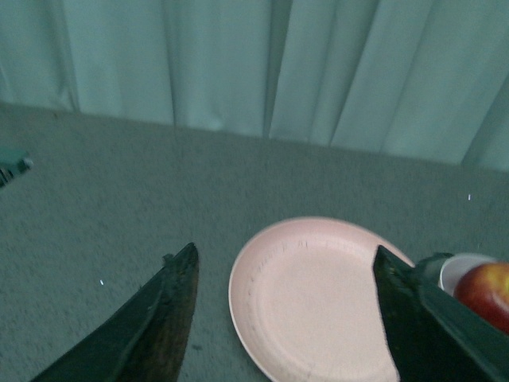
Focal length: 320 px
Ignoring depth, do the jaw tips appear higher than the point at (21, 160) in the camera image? no
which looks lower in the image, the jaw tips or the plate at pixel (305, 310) the plate at pixel (305, 310)
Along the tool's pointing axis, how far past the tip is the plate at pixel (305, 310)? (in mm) 159 millimeters
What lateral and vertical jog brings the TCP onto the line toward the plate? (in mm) 46 millimeters right; 216 millimeters down
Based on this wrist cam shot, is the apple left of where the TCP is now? no
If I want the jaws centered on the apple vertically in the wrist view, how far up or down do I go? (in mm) 177 millimeters down
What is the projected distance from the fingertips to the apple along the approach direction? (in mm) 151 millimeters
